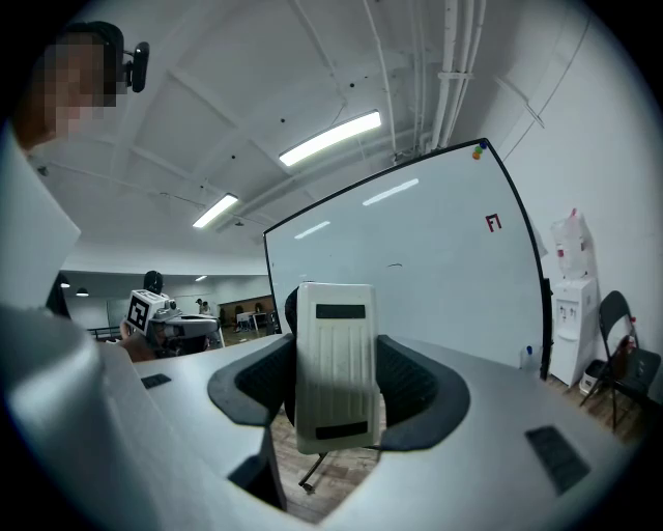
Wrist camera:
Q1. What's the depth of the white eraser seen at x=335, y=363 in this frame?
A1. 3.4in

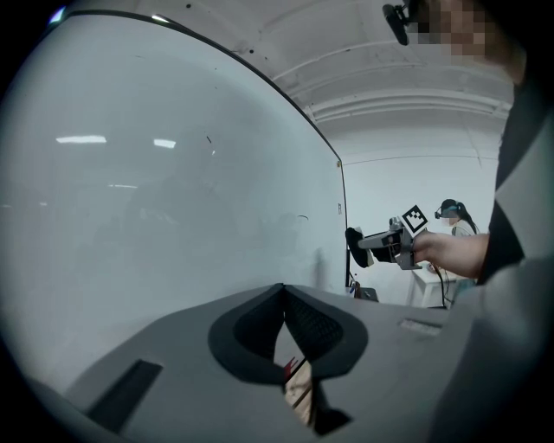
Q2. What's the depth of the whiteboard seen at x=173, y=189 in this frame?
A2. 5.0in

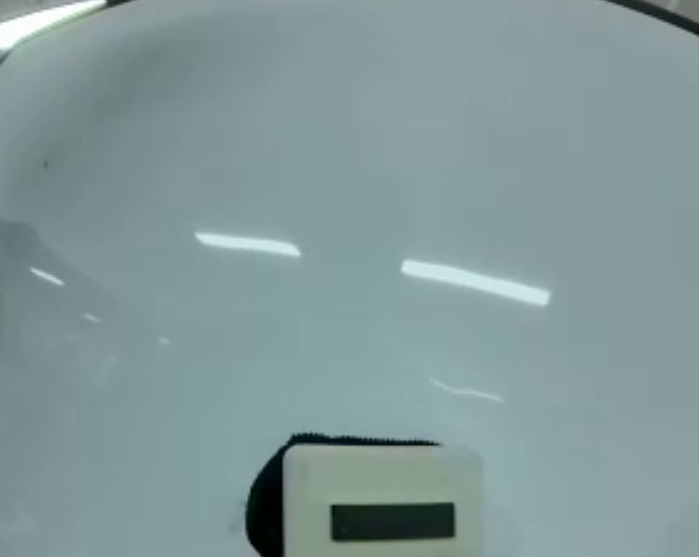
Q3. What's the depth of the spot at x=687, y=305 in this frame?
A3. 5.1in

